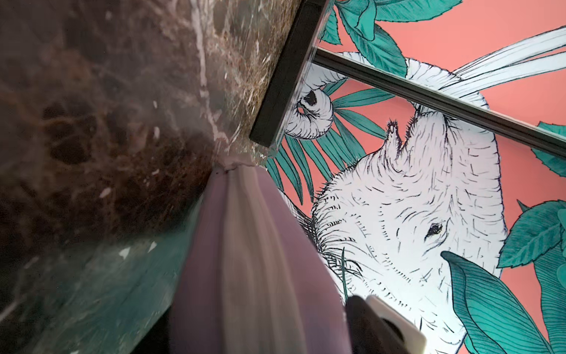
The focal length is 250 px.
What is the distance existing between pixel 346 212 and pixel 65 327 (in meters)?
0.663

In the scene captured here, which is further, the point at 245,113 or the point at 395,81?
the point at 395,81

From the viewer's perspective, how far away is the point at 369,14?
0.567 meters

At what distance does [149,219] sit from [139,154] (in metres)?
0.042

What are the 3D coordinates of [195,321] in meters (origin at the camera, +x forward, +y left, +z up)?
(0.073, 0.026, -0.039)

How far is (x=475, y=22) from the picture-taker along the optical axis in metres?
0.509

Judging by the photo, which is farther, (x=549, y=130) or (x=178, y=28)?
(x=549, y=130)

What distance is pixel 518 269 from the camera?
700 millimetres

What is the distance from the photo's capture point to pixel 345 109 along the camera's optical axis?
2.434ft

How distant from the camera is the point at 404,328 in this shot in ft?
0.449

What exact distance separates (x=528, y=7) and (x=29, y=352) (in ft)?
2.336

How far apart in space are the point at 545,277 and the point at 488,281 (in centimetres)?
13.9

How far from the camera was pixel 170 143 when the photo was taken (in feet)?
0.373

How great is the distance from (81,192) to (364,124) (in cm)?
74.3

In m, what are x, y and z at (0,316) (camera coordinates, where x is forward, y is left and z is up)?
(0.060, 0.073, -0.034)

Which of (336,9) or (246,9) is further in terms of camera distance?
(336,9)

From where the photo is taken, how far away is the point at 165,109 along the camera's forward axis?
0.326 ft

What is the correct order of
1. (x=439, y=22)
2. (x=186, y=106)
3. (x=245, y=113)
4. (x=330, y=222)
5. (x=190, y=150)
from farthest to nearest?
(x=330, y=222) > (x=439, y=22) > (x=245, y=113) > (x=190, y=150) > (x=186, y=106)

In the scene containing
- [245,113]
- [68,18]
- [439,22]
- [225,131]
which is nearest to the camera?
[68,18]

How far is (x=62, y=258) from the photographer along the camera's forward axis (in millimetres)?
74

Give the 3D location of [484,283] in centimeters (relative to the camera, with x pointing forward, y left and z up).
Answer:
(69.1, -50.9, -25.2)

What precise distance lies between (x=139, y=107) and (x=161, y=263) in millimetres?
117

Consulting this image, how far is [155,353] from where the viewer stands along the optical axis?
6.6 cm
